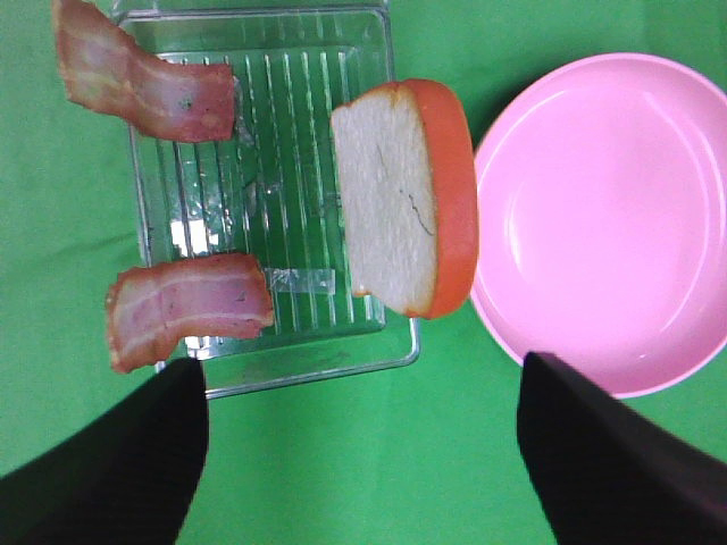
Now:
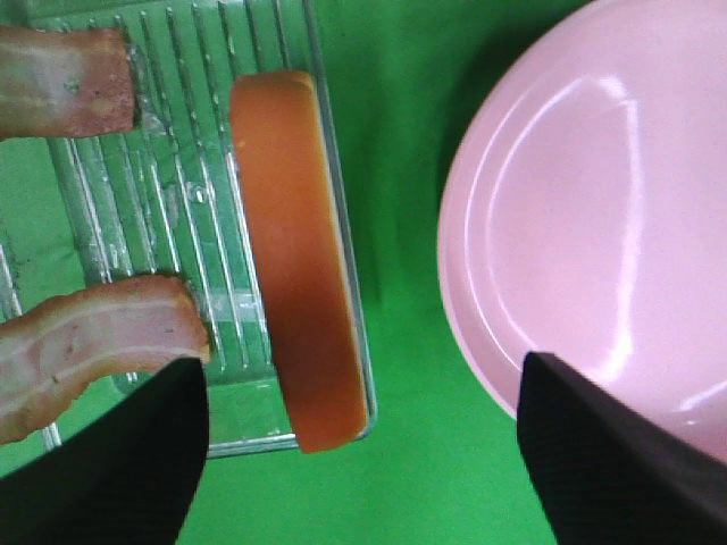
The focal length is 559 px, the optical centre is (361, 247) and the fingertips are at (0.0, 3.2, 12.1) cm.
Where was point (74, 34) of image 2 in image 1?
[194, 67]
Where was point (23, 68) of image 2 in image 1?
[155, 87]
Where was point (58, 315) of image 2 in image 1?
[169, 275]
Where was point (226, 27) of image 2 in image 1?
[307, 70]
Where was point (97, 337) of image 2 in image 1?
[185, 302]
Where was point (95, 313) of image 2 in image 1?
[186, 282]
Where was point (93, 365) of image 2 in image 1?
[182, 324]
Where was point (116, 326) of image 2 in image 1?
[198, 295]
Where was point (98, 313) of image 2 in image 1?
[187, 282]
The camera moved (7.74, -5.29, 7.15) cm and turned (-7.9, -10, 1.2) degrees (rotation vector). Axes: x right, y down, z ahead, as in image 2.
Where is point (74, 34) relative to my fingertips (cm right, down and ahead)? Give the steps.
Same point in image 1: (194, 67)
Lens distortion: small
With the camera's turn undone = (194, 67) rotated by (7.9, 10, -1.2) degrees = (285, -11)
Parallax in x = 285 - 74 = 211 px
Pixels from centre = 285 - 361 = -76 px
Depth = (focal length * move right - pixels from centre * move ahead) / parallax = (559 * 7.74 - (-76) * 7.15) / 211 = (4326.66 - (-543.4)) / 211 = 4870.06 / 211 = 23.1 cm
Right of the camera ≈ -11.7 cm
Down from the camera ≈ -8.7 cm
Offset = (right, down, depth) - fingertips = (-11.7, -8.7, 23.1) - (0.0, 3.2, 12.1) = (-11.7, -11.9, 11.0) cm
Between the fingers? no
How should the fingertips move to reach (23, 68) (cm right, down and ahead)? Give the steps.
Same point in image 1: (155, 87)
Lens distortion: small
With the camera's turn undone = (155, 87) rotated by (7.9, 10, -1.2) degrees = (249, 13)
Parallax in x = 249 - 23 = 226 px
Pixels from centre = 249 - 361 = -112 px
Depth = (focal length * move right - pixels from centre * move ahead) / parallax = (559 * 7.74 - (-112) * 7.15) / 226 = (4326.66 - (-800.8)) / 226 = 5127.46 / 226 = 22.7 cm
Right of the camera = (x - centre x) * depth / focal length = (23 - 361) * 22.7 / 559 = -13.7 cm
Down from the camera = (y - centre y) * depth / focal length = (68 - 247) * 22.7 / 559 = -7.3 cm
Offset = (right, down, depth) - fingertips = (-13.7, -7.3, 22.7) - (0.0, 3.2, 12.1) = (-13.7, -10.5, 10.6) cm
Between the fingers? no
